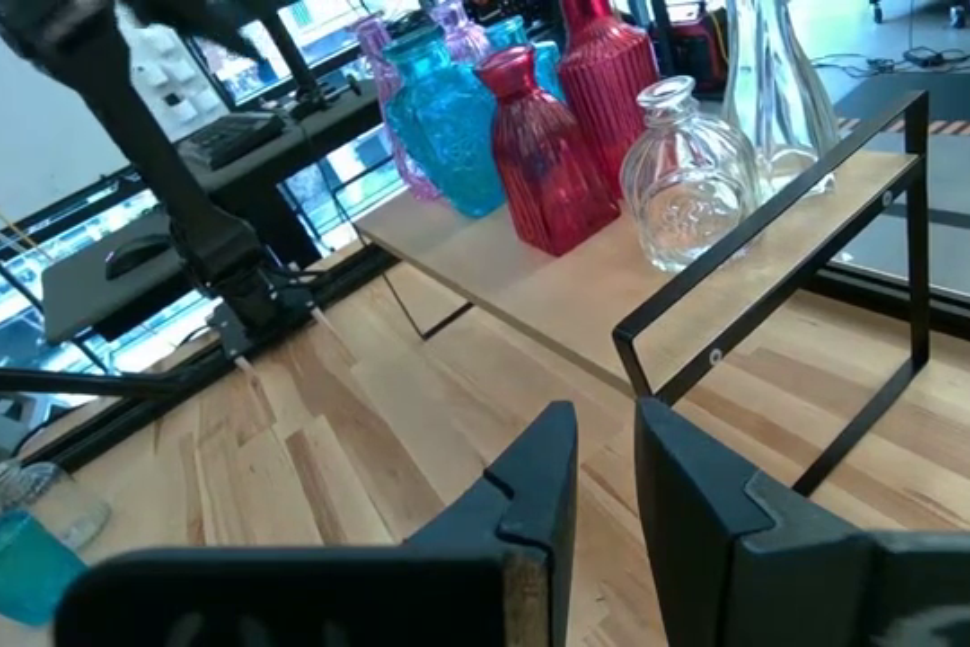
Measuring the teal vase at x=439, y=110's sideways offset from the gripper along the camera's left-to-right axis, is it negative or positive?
negative
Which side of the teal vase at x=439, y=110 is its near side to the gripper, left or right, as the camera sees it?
right
